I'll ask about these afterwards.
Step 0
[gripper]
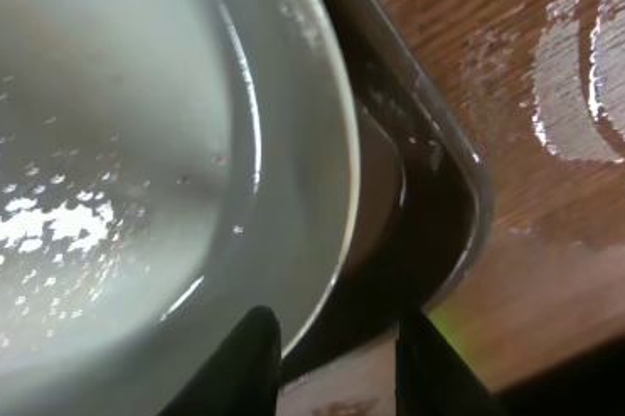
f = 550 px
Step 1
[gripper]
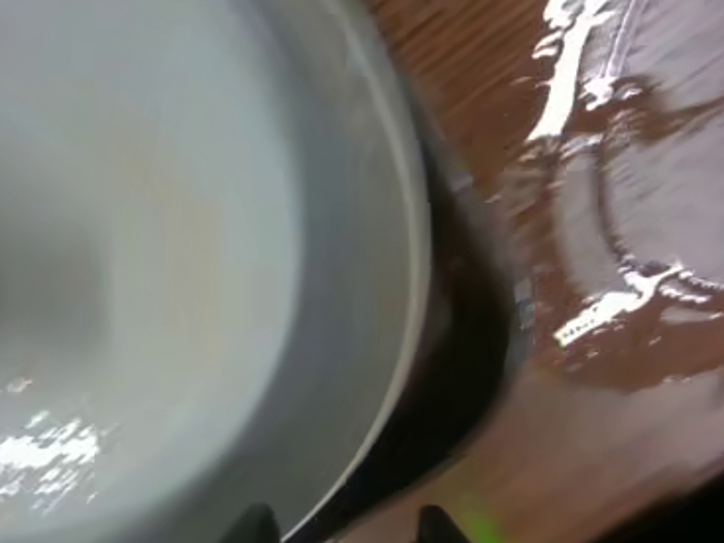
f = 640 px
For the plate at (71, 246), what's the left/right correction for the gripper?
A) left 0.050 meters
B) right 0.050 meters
A
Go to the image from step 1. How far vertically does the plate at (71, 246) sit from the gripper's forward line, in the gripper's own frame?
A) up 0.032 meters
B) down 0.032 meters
A
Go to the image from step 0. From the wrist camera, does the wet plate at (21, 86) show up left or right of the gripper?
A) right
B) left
B
